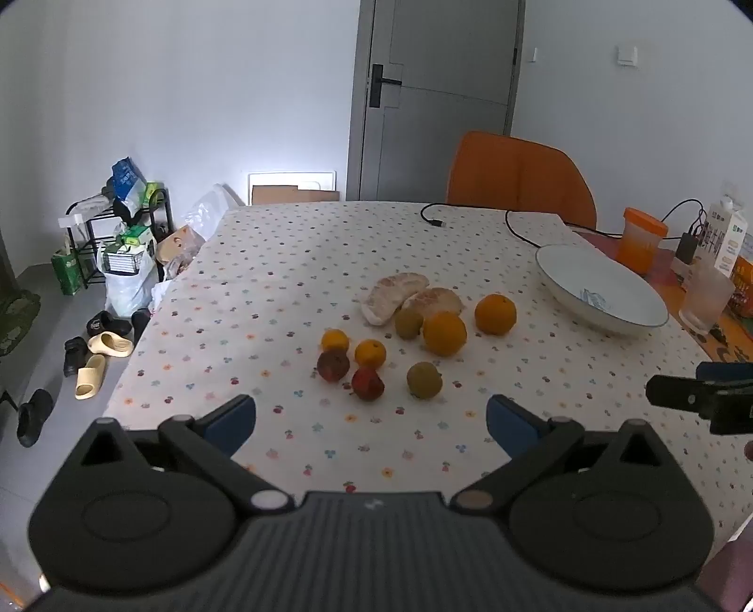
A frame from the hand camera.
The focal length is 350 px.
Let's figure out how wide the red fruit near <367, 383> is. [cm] about 2.1 centimeters
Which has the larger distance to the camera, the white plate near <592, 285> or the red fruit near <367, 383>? the white plate
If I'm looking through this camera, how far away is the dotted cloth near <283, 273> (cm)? about 40.6 centimeters
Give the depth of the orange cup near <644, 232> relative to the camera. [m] about 0.505 meters
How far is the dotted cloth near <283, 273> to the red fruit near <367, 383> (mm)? about 211 millimeters
